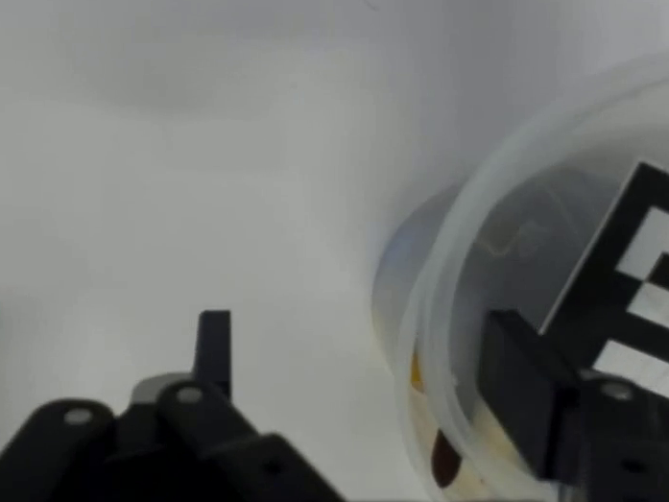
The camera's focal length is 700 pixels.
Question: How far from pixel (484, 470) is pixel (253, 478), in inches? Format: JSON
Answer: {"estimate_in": 4.2}

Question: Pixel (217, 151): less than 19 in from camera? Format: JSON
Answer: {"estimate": true}

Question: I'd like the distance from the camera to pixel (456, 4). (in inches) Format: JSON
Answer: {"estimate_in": 9.5}

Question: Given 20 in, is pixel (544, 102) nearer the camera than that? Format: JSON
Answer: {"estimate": true}

